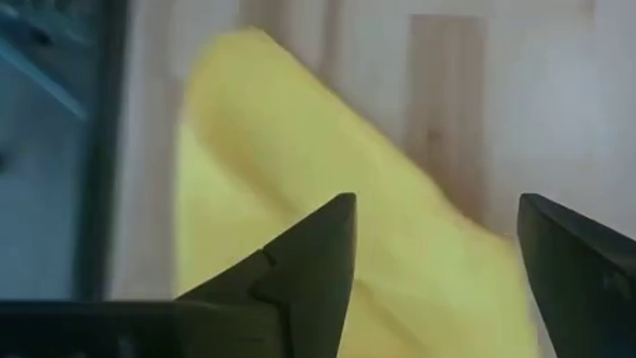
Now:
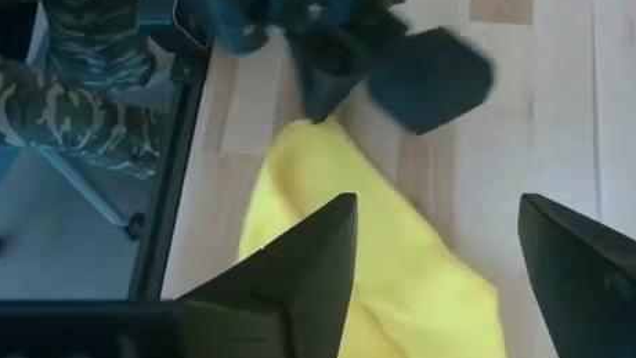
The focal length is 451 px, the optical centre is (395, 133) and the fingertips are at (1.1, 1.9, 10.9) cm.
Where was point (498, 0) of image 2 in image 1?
out of view
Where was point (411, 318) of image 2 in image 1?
[413, 291]
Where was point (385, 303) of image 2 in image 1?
[375, 272]
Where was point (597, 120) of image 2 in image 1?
out of view
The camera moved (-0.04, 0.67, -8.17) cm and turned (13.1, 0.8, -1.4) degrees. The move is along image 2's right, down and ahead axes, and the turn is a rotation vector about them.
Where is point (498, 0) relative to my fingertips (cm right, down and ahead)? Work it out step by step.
Same point in image 1: out of view, so can't triangulate
Depth ≈ 33.2 cm
Right of the camera = (x − centre x) × depth ÷ focal length = (498 − 395) × 33.2 ÷ 451 = 7.6 cm
Down from the camera = (y − centre y) × depth ÷ focal length = (0 − 133) × 33.2 ÷ 451 = -9.8 cm
Offset = (right, down, depth) − fingertips = (7.6, -9.8, 33.2) − (1.1, 1.9, 10.9) = (6.5, -11.7, 22.3) cm
If I closed now, would that point be between the fingertips? no
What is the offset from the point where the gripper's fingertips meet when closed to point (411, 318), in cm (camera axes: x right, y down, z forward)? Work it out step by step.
Same point in image 1: (413, 291)
Lens distortion: small
Without the rotation = (413, 291) rotated by (-13.1, -0.8, 1.4) degrees = (403, 420)
Parallax in y = 420 − 318 = 102 px
Pixels from centre = 420 − 133 = 287 px
Depth = (focal length × move down − pixels from centre × move ahead) ÷ parallax = (451 × 0.67 − 287 × (-8.17)) ÷ 102 = (302.17 − (-2344.79)) ÷ 102 = 2646.96 ÷ 102 = 26.0 cm
Right of the camera = (x − centre x) × depth ÷ focal length = (411 − 395) × 26.0 ÷ 451 = 0.9 cm
Down from the camera = (y − centre y) × depth ÷ focal length = (318 − 133) × 26.0 ÷ 451 = 10.7 cm
Offset = (right, down, depth) − fingertips = (0.9, 10.7, 26.0) − (1.1, 1.9, 10.9) = (-0.2, 8.8, 15.1) cm
If I closed now, would that point be between the fingertips? no
